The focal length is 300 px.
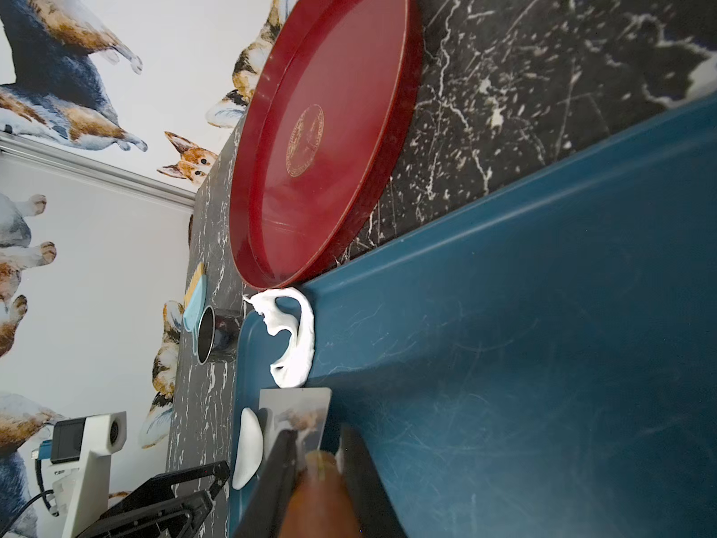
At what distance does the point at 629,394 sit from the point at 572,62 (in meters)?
0.13

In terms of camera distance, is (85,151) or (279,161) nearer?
(279,161)

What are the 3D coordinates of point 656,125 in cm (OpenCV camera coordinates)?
(10.1, -4.6, 11.8)

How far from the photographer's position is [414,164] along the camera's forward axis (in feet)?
0.68

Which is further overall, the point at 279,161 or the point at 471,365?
the point at 279,161

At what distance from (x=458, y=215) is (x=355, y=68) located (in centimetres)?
19.1

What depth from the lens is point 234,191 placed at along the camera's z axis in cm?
41.0

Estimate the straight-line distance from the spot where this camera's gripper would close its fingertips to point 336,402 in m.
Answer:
0.13

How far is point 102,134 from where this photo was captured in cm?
57.0

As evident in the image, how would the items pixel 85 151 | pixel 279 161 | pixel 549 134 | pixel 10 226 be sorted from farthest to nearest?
pixel 85 151, pixel 10 226, pixel 279 161, pixel 549 134

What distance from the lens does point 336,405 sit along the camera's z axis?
0.697ft

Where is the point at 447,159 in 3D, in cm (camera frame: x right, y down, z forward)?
(5.2, -6.1, 18.8)

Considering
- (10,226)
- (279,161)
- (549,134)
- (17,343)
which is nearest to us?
(549,134)

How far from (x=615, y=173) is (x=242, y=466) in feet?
1.07

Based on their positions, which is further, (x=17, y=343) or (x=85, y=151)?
(x=85, y=151)

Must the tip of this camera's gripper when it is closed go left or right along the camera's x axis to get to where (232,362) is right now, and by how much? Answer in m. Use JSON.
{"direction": "left", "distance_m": 0.156}

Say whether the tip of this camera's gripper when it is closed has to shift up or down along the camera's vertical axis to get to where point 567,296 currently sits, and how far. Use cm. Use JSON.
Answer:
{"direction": "up", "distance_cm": 4.2}

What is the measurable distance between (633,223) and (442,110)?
120 mm

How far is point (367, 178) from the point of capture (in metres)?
0.20

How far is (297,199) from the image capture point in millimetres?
317

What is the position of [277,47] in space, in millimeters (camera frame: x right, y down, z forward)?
(-104, -259, 370)

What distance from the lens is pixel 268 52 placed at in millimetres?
468

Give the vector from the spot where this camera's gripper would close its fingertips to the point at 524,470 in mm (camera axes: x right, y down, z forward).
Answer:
(76, 23, 34)

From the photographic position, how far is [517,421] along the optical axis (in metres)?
0.13

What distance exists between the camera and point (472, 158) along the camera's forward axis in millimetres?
177

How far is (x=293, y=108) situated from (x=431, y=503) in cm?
38.3

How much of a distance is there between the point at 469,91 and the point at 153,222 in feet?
2.58
